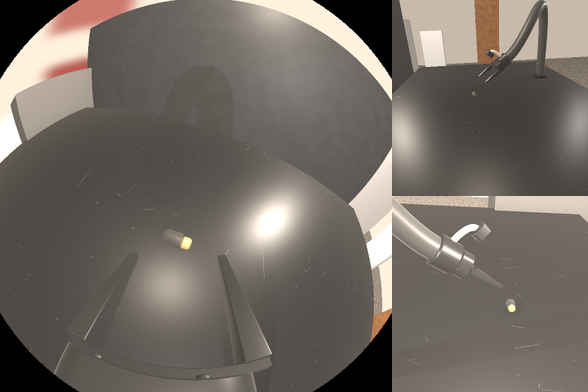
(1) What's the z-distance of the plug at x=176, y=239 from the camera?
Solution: approx. 18.3 centimetres
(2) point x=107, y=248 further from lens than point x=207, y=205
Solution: no
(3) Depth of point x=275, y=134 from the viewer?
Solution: approx. 46.9 centimetres
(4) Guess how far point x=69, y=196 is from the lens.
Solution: approx. 20.6 centimetres
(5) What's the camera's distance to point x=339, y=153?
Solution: approx. 36.6 centimetres
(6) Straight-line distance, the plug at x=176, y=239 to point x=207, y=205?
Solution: approx. 9.9 centimetres
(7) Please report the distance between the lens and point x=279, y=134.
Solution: approx. 46.2 centimetres
